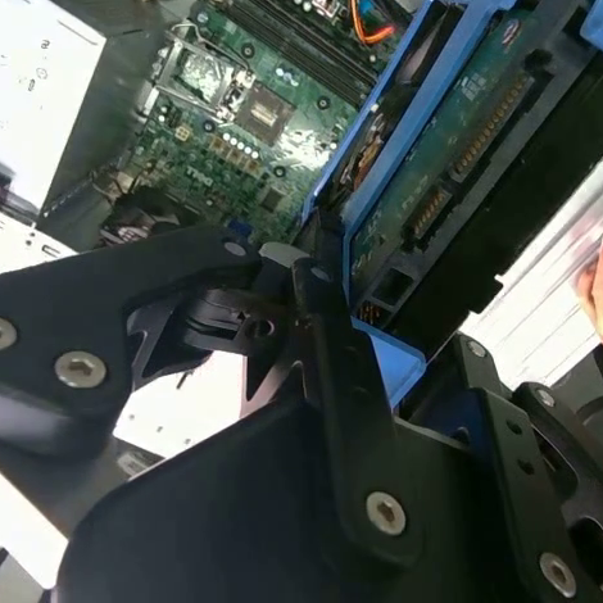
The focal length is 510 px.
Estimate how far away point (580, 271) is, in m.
0.540
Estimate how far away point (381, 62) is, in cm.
41.4
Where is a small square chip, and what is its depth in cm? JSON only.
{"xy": [264, 114], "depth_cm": 44.7}
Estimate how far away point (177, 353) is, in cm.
10.2
